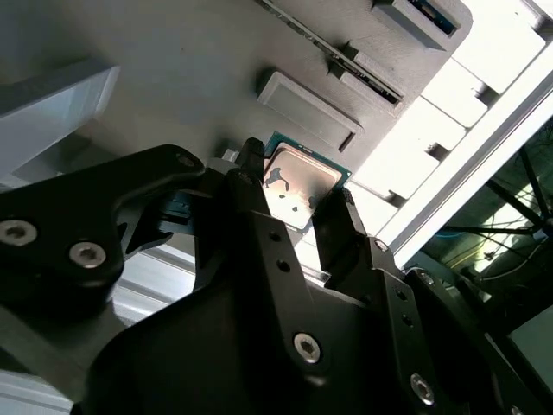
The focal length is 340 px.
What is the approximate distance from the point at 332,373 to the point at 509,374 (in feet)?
0.188

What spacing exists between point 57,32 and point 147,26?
0.144 feet

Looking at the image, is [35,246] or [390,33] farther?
[390,33]

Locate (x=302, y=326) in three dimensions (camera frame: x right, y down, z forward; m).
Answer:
(0.005, 0.024, 0.067)

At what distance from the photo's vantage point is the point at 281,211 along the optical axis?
0.500ft

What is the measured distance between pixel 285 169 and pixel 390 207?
11.7 centimetres

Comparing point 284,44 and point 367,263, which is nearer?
point 367,263

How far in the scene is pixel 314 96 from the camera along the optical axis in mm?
175

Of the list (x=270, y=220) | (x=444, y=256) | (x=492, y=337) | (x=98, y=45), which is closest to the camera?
(x=270, y=220)

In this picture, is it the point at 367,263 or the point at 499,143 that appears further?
the point at 499,143

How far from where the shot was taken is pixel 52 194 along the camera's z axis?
0.072m

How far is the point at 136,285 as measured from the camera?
10.19 inches

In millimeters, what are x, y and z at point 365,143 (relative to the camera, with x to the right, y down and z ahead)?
(52, -36, 198)

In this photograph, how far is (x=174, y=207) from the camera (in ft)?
0.344

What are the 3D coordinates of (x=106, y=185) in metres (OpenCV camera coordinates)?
(-0.041, -0.005, 0.083)

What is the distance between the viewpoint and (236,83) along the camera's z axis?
0.588ft

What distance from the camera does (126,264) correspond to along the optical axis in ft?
0.811

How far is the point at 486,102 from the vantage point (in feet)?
0.648

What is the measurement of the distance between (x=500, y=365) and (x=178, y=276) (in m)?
0.212

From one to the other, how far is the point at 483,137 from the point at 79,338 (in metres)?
0.228

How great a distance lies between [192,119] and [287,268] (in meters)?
0.133

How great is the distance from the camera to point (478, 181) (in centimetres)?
22.1

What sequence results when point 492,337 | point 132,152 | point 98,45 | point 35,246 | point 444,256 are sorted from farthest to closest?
point 444,256 → point 492,337 → point 132,152 → point 98,45 → point 35,246
